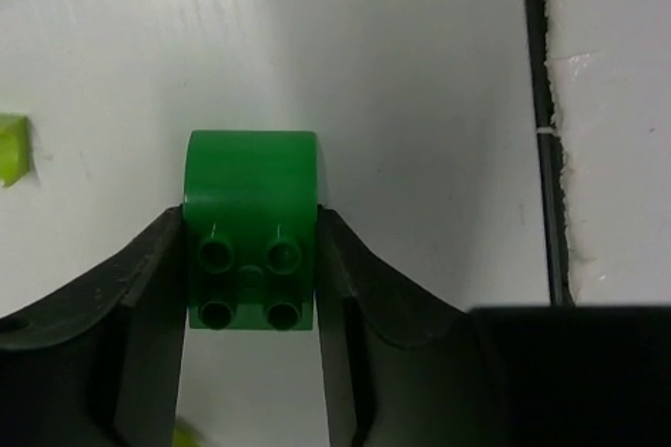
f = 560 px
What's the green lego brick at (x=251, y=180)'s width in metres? 0.030 metres
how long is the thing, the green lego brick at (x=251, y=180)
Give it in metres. 0.049 metres
